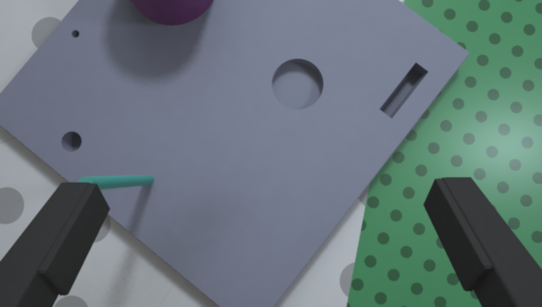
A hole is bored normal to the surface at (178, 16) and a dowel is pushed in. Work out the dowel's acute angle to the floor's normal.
90 degrees.
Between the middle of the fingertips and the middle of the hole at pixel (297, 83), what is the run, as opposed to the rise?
5 centimeters.
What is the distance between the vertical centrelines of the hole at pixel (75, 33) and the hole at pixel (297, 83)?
12 centimeters.
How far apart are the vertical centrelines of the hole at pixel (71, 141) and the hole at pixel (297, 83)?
12 centimeters.
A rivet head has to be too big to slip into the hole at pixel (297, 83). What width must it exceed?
3 centimeters.
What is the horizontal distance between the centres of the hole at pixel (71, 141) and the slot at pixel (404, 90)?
17 centimeters.
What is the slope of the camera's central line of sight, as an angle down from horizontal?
87 degrees.
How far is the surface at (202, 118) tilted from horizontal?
0 degrees.
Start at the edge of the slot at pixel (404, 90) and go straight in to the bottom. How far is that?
1 centimeter.
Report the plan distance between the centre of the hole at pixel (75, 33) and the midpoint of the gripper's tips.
13 centimeters.
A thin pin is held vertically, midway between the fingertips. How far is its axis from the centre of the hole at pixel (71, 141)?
10 centimeters.
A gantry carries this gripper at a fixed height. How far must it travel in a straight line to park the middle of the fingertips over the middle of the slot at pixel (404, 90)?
8 centimeters.
